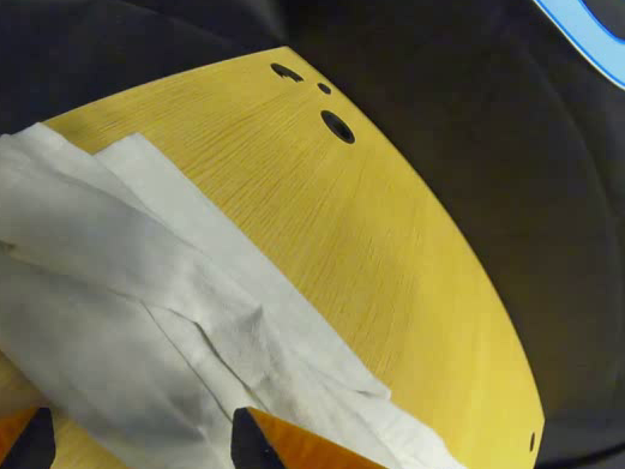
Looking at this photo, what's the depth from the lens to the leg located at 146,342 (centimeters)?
13.9 centimeters

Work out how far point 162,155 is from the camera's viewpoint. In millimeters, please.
212 millimeters

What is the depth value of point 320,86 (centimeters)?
49.4 centimeters

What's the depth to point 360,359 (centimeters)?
25.4 centimeters

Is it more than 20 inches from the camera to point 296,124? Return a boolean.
false

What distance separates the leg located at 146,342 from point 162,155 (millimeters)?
130 millimeters

